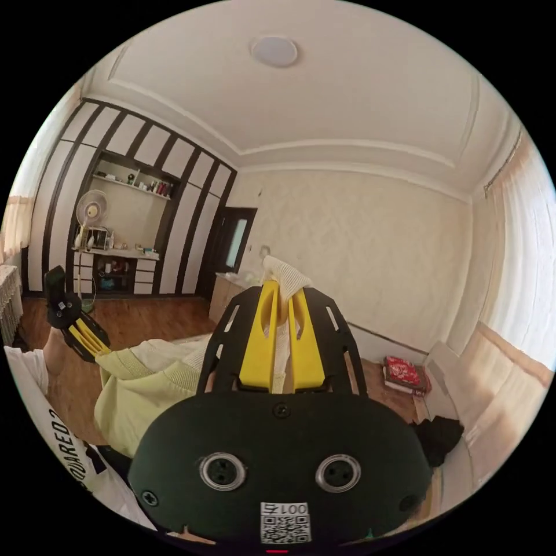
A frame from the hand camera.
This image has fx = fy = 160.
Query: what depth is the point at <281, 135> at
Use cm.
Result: 227 centimetres
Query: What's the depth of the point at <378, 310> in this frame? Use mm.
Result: 2158 millimetres
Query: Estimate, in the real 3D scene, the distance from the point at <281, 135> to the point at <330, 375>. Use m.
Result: 3.50 metres
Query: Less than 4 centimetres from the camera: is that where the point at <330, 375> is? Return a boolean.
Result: False
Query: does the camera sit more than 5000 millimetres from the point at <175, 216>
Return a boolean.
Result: False
